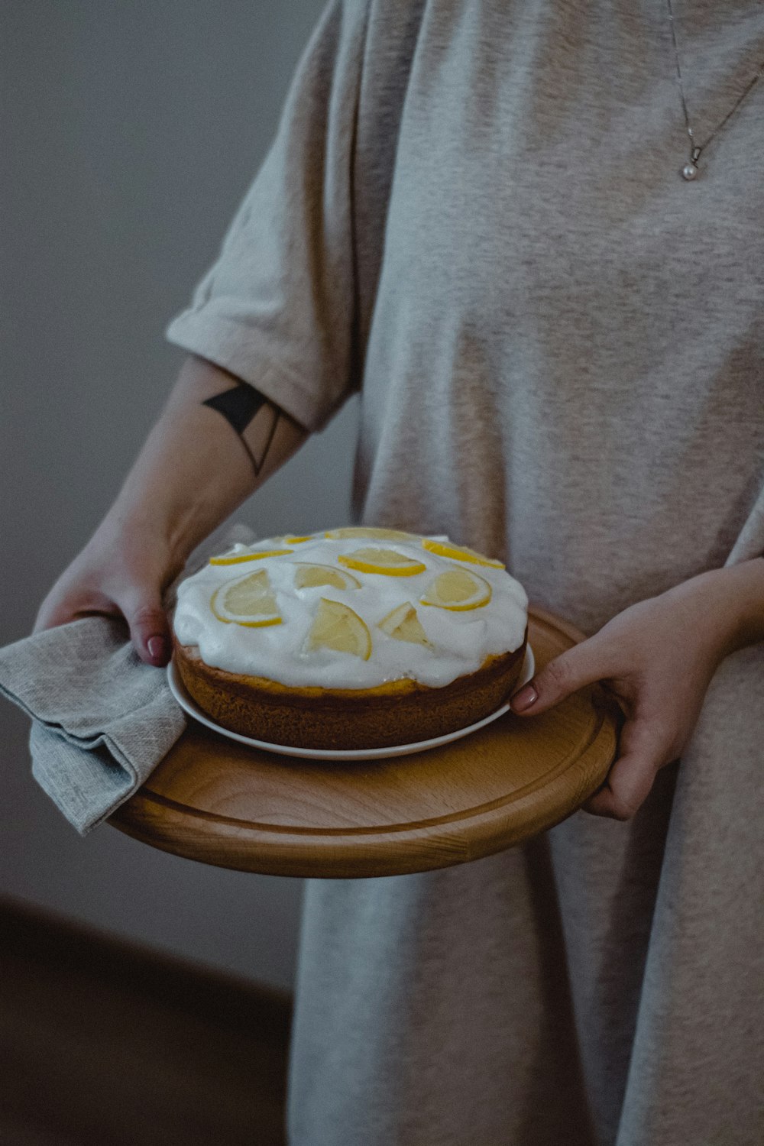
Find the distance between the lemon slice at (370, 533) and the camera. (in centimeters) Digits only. 83.1
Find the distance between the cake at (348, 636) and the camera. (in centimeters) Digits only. 70.7
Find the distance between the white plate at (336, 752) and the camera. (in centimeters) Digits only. 69.6
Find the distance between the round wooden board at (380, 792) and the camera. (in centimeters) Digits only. 67.5
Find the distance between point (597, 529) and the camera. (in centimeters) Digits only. 86.2
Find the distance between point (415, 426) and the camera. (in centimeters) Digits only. 89.9
